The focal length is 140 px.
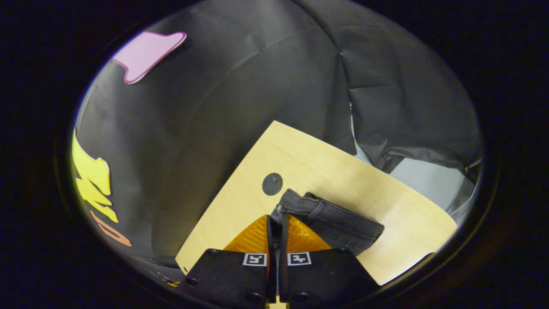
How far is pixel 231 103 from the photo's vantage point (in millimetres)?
306

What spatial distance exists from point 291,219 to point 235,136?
0.31 meters

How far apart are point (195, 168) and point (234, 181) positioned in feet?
0.41

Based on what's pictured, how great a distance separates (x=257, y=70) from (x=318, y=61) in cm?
20.5

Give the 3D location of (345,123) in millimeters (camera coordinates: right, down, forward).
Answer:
(364, -203, 621)

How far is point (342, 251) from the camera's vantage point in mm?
60

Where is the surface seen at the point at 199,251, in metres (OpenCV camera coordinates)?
(-0.298, 0.414, 0.348)

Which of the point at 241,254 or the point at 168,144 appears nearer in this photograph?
the point at 241,254

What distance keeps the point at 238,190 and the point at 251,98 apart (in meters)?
0.29

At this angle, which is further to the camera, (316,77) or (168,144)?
(316,77)

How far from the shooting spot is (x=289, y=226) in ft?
0.36

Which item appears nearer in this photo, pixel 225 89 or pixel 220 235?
pixel 225 89

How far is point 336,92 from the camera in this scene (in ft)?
1.38

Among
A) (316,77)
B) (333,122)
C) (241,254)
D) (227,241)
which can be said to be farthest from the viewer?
(333,122)

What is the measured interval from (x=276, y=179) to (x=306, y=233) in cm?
21.4

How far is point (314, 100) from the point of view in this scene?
0.40 metres

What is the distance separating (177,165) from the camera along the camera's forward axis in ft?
0.94

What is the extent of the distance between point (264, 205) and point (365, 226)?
0.22 metres

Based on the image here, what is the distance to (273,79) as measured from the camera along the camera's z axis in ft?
1.05

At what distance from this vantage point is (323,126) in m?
0.47

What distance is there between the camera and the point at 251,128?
38.4 cm

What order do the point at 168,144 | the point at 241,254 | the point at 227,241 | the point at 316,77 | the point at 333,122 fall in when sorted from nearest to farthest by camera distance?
1. the point at 241,254
2. the point at 168,144
3. the point at 227,241
4. the point at 316,77
5. the point at 333,122

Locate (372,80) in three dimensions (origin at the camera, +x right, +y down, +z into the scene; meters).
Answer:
(0.393, -0.358, 0.361)
